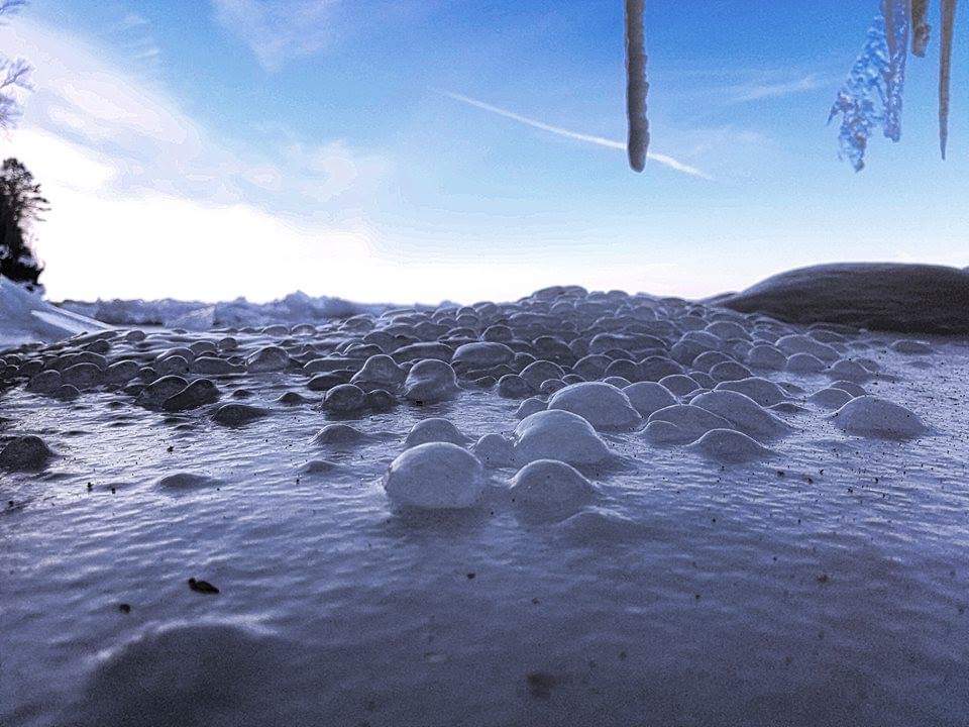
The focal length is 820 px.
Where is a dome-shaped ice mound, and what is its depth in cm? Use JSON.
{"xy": [435, 478], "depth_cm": 48.8}
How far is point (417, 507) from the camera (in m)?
0.482
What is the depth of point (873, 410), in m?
0.627
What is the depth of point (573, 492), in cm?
48.7
